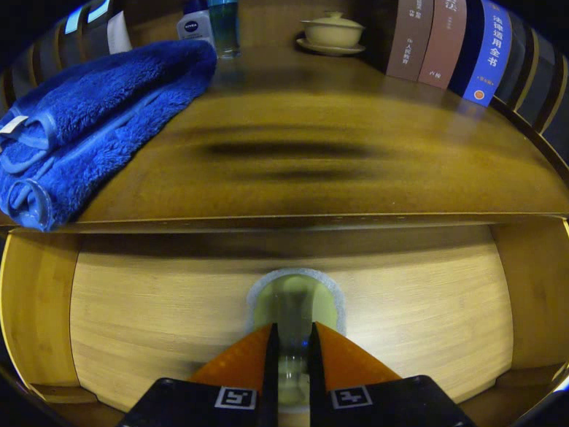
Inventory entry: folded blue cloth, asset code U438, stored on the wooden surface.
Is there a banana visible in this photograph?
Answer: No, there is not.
Which is nearer to the camera, would you say: the spot at pixel [122, 293] or the spot at pixel [249, 183]? Answer in JSON.
Answer: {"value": "spot at pixel [249, 183]"}
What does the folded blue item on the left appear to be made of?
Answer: Soft, plush fabric.
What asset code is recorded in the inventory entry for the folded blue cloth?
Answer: The recorded asset code is U438.
in the picture how much farther away the spot at pixel [404, 328] is than the spot at pixel [398, 174]
Answer in centimetres. Answer in JSON.
Answer: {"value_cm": 6.3}
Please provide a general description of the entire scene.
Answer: A gripper with orange and black fingers is positioned over a pale, round object in a light wooden compartment. On the brown wooden surface beyond it are a folded, fluffy blue cloth on the left, a pale lidded cup on a saucer at the back, and a row of books on the right.
